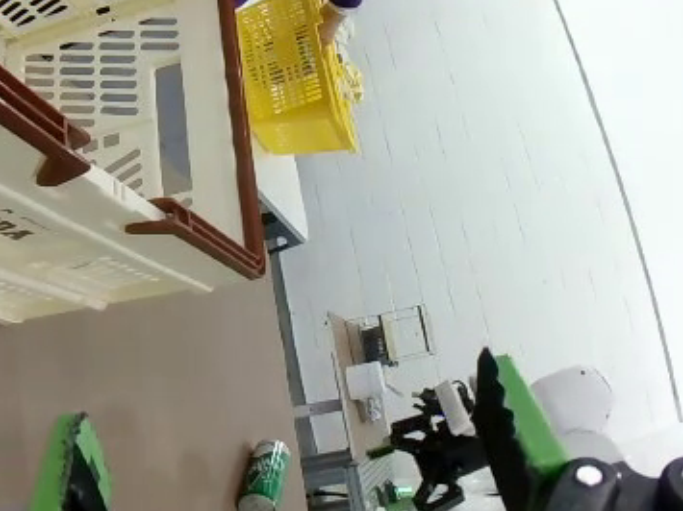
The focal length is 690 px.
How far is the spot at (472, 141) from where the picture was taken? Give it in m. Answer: 4.257 m
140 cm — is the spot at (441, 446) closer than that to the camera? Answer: yes
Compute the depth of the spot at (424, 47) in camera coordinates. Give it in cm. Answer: 446.3 cm
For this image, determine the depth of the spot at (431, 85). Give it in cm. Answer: 440.8 cm
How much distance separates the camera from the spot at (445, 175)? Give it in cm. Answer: 429.3 cm
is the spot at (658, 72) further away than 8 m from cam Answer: no
